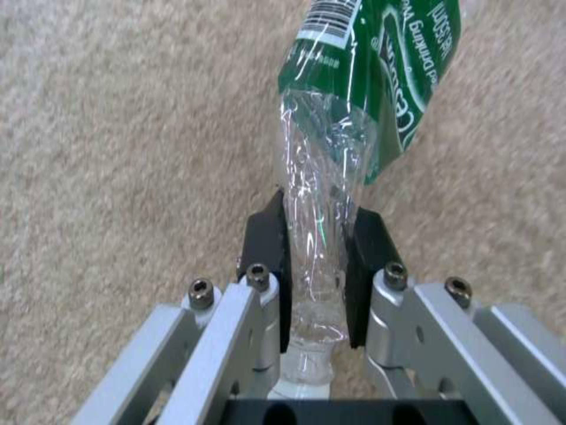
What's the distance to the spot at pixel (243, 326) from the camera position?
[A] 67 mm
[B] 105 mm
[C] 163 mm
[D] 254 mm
[A] 67 mm
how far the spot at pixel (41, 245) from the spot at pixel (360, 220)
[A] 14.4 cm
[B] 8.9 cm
[A] 14.4 cm
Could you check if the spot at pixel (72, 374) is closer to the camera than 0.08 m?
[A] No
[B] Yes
[A] No
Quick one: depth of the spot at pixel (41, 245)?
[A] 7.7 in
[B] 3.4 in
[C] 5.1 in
[C] 5.1 in
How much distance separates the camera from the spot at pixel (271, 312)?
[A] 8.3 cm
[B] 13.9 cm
[A] 8.3 cm
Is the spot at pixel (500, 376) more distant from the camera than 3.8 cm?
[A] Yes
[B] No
[A] Yes
